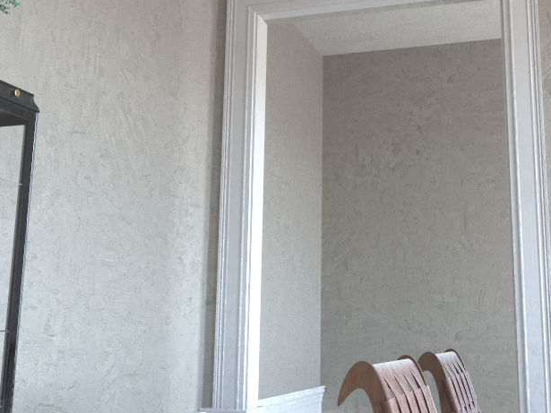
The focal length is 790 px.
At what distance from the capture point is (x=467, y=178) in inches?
268

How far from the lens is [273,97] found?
6152 mm

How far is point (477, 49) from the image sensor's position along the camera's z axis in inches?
273

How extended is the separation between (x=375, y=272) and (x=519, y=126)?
2.82 m

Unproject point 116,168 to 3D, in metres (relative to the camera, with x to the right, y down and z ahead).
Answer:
(-0.80, -0.19, 3.98)

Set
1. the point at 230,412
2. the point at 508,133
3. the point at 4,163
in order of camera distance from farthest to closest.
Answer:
the point at 230,412 → the point at 508,133 → the point at 4,163

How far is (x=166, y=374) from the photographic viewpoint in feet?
14.5

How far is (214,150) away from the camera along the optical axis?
5.06m

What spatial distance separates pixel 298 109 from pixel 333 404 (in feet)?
8.36

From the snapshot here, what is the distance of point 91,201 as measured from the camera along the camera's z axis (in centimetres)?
377

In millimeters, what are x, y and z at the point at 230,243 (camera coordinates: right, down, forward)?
(-274, 223, 4897)

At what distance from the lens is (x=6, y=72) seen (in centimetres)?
322

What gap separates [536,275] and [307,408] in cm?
293

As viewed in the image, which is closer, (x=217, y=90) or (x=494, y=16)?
(x=217, y=90)

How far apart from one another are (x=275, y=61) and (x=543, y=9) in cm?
234

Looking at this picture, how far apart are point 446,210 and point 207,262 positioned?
8.83 feet

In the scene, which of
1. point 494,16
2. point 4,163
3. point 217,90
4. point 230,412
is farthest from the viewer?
point 494,16

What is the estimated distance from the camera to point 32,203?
336 centimetres

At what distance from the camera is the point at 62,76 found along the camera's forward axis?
3571 millimetres

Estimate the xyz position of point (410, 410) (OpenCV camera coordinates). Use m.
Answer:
(0.32, 0.48, 1.91)

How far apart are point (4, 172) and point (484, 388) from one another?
5.16 meters

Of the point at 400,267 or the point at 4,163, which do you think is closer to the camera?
the point at 4,163

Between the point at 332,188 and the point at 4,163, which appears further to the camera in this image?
the point at 332,188
